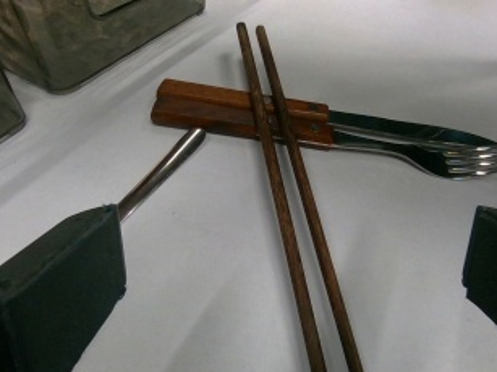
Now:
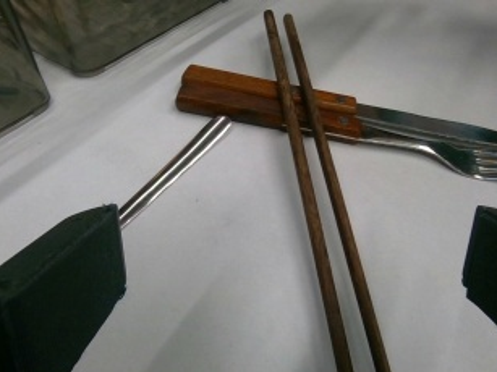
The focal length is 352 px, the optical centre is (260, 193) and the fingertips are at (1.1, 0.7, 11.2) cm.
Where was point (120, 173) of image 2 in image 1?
[97, 189]
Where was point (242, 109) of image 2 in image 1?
[216, 120]
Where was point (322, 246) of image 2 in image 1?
[295, 252]
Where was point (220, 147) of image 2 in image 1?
[196, 159]
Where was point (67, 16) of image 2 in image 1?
[39, 35]
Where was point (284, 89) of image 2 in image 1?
[257, 100]
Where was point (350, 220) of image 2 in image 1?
[322, 225]
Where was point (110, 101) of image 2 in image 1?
[86, 117]
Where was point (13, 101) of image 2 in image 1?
out of view
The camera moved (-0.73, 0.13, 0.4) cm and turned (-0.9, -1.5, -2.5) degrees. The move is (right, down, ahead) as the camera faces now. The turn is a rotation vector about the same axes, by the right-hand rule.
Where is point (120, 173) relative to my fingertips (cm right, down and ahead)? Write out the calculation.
Match in image 1: (97, 189)
Lens distortion: small
With the camera's turn undone = (97, 189) rotated by (0.9, 1.5, 2.5) degrees = (108, 177)
Shift in x = 108 - 120 = -12 px
Pixels from centre = 108 - 260 = -152 px
Depth = (focal length · move right - pixels from centre · move ahead) / shift = (352 · (-0.73) - (-152) · 0.4) / (-12) = (-256.96 - (-60.8)) / (-12) = -196.16 / (-12) = 16.3 cm
Right of the camera = (x - centre x) · depth / focal length = (120 - 260) · 16.3 / 352 = -6.5 cm
Down from the camera = (y - centre y) · depth / focal length = (173 - 193) · 16.3 / 352 = -0.9 cm
Offset = (right, down, depth) - fingertips = (-6.5, -0.9, 16.3) - (1.1, 0.7, 11.2) = (-7.6, -1.6, 5.1) cm
Between the fingers? no
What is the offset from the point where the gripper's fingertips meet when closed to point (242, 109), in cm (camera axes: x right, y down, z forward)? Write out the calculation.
Match in image 1: (216, 120)
Lens distortion: small
With the camera's turn undone = (216, 120) rotated by (0.9, 1.5, 2.5) degrees = (229, 113)
Shift in x = 229 - 242 = -13 px
Pixels from centre = 229 - 260 = -31 px
Depth = (focal length · move right - pixels from centre · move ahead) / shift = (352 · (-0.73) - (-31) · 0.4) / (-13) = (-256.96 - (-12.4)) / (-13) = -244.56 / (-13) = 18.8 cm
Right of the camera = (x - centre x) · depth / focal length = (242 - 260) · 18.8 / 352 = -1.0 cm
Down from the camera = (y - centre y) · depth / focal length = (109 - 193) · 18.8 / 352 = -4.5 cm
Offset = (right, down, depth) - fingertips = (-1.0, -4.5, 18.8) - (1.1, 0.7, 11.2) = (-2.1, -5.2, 7.6) cm
Between the fingers? no
